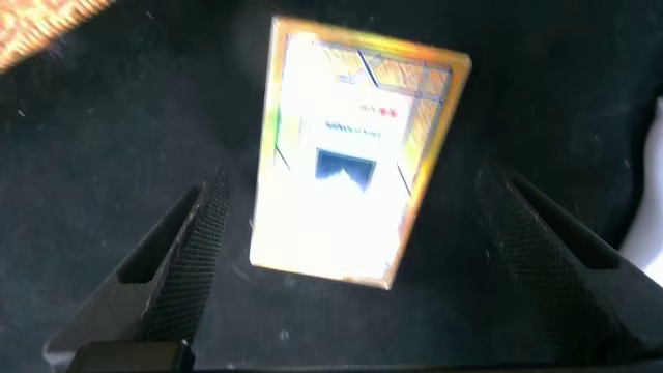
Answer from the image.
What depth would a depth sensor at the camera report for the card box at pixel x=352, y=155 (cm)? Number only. 11.6
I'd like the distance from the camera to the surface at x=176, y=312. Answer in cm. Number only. 7.9
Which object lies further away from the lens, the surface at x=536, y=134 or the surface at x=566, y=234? surface at x=536, y=134
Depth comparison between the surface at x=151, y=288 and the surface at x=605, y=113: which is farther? surface at x=605, y=113
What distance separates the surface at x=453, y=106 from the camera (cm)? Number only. 10.7
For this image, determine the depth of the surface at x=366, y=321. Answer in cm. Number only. 17.6
